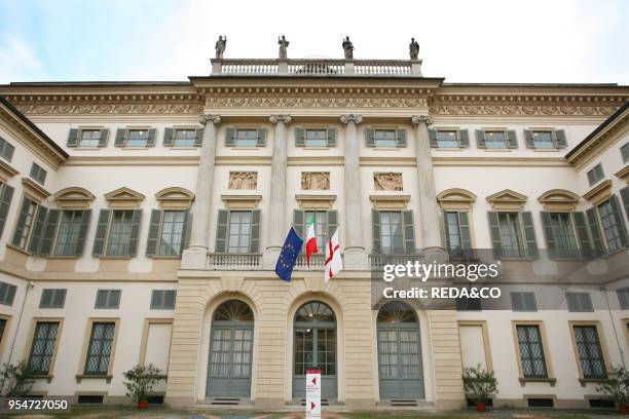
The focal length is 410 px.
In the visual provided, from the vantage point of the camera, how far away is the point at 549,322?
17.1 metres

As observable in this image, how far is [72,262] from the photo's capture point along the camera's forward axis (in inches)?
711

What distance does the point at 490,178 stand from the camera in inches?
758

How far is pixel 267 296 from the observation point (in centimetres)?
1667

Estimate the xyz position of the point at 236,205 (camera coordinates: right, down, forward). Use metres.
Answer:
(-3.54, -0.16, 18.59)

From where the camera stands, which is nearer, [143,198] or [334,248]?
[334,248]

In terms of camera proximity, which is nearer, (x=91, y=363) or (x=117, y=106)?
(x=91, y=363)

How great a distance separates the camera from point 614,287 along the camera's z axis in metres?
16.8

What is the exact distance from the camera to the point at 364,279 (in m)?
16.9

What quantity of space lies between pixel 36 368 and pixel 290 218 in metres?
12.0

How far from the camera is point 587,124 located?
20062 mm

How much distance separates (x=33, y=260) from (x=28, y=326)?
2766mm

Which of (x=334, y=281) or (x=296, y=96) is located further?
(x=296, y=96)

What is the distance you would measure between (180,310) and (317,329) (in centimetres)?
561

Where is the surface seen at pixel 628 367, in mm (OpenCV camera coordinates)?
(12220, 6140, 15875)

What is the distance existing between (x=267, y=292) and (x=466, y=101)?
13419 mm

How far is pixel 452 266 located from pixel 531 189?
18.4 ft

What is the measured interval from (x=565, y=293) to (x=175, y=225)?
17.4m

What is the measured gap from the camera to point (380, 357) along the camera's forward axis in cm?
1659

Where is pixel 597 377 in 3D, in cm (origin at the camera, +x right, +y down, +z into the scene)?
(1133, 673, 1633)

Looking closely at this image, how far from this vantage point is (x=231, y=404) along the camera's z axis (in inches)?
611
